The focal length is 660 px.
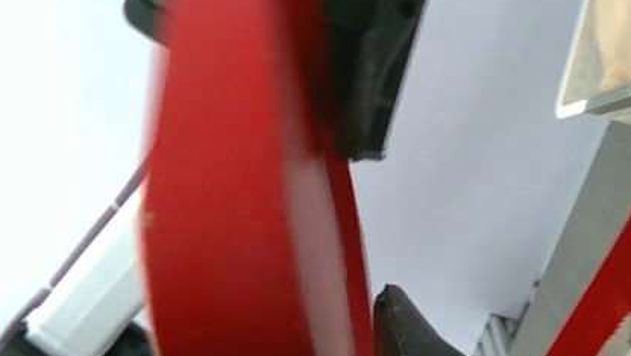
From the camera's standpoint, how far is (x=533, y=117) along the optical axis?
738 millimetres

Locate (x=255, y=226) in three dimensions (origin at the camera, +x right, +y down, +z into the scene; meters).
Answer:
(-0.005, 0.004, 0.051)

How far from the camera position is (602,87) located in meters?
0.50

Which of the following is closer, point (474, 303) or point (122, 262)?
point (122, 262)

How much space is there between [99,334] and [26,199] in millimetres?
424

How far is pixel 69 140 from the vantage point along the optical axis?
0.79m

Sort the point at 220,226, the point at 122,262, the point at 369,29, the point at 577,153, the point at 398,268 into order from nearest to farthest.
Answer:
the point at 220,226, the point at 369,29, the point at 122,262, the point at 577,153, the point at 398,268

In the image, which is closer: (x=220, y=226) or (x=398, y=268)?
(x=220, y=226)

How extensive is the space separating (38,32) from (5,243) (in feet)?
0.91

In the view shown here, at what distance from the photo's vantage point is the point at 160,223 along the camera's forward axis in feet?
0.17

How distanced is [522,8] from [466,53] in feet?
0.24

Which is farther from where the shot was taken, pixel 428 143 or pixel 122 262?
pixel 428 143

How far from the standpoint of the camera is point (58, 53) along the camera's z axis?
2.492ft

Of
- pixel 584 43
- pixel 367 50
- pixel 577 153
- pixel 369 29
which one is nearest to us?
pixel 367 50

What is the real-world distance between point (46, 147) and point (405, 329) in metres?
0.77

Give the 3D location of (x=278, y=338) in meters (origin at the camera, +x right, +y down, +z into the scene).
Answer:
(-0.003, 0.012, 0.049)

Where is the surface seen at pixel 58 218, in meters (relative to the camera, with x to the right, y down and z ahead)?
(-0.317, 0.052, 0.829)

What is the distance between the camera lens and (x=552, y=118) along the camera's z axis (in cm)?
73.6

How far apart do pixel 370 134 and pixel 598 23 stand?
14.53 inches

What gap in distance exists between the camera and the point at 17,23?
753 mm

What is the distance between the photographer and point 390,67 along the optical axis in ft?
0.81

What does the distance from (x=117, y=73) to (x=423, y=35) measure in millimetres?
345

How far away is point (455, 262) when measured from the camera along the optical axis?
2.643 feet
